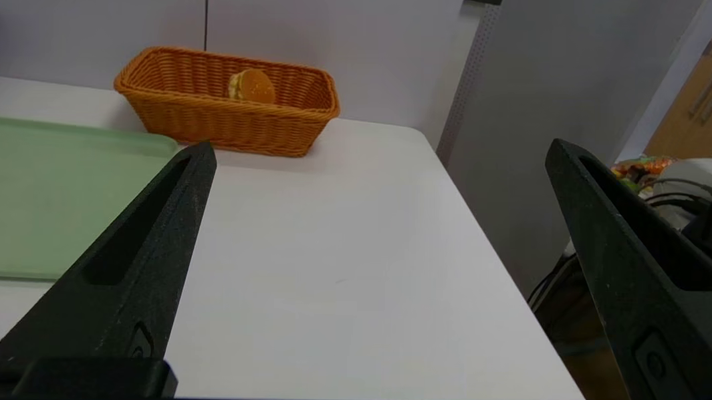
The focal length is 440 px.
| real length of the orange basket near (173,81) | 10.7 inches. |
